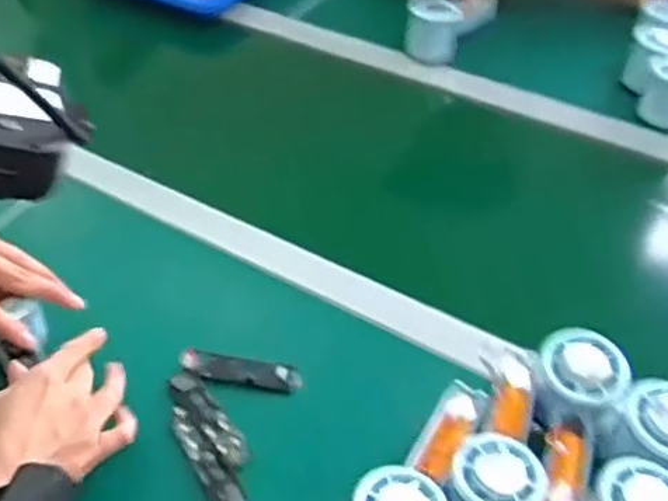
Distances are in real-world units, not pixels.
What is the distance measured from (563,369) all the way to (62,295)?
1.251 ft

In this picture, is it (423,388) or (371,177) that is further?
(371,177)

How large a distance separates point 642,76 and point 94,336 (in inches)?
25.98

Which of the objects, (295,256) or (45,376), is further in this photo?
(295,256)

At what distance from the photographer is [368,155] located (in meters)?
1.125

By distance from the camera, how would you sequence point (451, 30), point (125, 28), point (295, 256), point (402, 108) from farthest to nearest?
point (125, 28)
point (402, 108)
point (451, 30)
point (295, 256)

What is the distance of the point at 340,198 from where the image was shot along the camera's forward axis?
1.188 meters

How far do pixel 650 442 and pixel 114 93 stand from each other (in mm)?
1115

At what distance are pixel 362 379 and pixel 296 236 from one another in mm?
594

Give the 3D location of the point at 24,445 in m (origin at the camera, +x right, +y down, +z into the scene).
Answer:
(-0.190, 0.119, 0.483)

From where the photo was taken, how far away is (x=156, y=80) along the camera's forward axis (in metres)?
1.278

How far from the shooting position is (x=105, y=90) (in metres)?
1.392

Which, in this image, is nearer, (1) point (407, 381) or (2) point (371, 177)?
(1) point (407, 381)

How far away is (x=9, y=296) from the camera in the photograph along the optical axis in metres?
0.597

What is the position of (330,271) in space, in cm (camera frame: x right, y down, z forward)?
(-0.4, 1.8, 70.8)

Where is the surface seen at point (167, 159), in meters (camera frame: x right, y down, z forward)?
(-0.296, -0.162, 1.379)

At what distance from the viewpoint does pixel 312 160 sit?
1168mm

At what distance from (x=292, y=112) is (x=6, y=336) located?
0.634 m

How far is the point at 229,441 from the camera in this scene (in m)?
0.583

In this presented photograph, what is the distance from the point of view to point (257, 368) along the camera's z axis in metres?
0.624

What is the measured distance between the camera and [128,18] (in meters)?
1.230

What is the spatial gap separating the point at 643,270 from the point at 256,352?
0.589m

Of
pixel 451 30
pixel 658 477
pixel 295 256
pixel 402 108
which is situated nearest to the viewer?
pixel 658 477
